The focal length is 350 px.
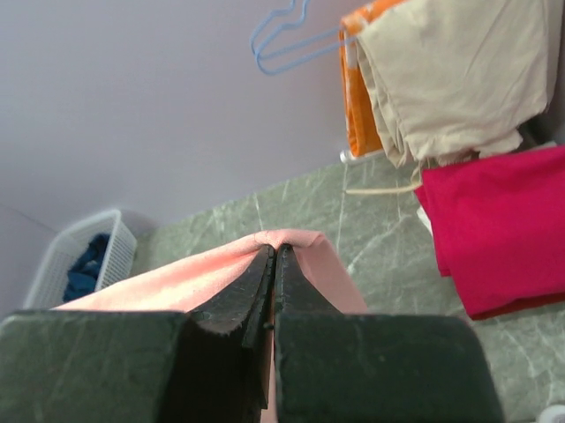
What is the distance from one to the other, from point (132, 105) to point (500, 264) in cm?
68.2

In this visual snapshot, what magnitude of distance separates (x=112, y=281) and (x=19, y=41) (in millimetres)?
511

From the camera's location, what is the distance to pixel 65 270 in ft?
3.11

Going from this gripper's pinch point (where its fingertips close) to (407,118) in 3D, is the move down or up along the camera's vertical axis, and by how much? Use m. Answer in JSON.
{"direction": "up", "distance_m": 0.143}

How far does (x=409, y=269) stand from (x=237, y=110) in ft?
1.44

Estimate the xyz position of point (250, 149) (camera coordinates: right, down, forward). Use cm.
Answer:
(-8.6, -13.3, 76.4)

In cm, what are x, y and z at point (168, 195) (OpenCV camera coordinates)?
(-30.4, -3.7, 86.9)

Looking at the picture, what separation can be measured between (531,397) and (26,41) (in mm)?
912

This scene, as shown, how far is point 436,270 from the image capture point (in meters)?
0.57

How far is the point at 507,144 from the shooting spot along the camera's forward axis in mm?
492

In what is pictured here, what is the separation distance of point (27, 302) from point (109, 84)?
60.3 cm

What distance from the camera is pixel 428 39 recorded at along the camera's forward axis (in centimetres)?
41.4

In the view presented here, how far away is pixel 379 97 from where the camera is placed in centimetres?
49.4

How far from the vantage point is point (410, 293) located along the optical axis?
57.0 cm

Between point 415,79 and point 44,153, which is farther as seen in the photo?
point 44,153

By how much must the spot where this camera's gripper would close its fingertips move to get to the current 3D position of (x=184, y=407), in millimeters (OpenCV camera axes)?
(-6, 3, -113)

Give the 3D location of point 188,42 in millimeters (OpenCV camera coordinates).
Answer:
(-169, -280, 576)

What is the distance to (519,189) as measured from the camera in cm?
48.6

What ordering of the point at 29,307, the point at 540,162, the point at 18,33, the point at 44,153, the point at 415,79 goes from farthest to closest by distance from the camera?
the point at 29,307 → the point at 44,153 → the point at 18,33 → the point at 540,162 → the point at 415,79

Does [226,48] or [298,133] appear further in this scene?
[298,133]

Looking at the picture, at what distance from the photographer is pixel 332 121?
71.3 cm

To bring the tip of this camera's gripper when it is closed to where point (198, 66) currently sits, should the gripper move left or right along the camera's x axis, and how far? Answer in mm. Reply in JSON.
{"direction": "left", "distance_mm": 156}

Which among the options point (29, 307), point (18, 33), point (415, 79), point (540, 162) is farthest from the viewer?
point (29, 307)

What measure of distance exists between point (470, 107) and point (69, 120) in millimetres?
721

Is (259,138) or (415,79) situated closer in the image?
(415,79)

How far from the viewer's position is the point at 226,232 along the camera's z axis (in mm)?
832

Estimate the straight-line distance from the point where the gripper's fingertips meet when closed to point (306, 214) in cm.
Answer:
60.7
